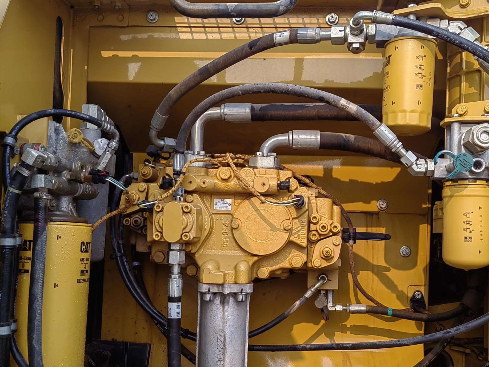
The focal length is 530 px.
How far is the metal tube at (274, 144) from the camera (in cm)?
109.5
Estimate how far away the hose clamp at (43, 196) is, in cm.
86.0
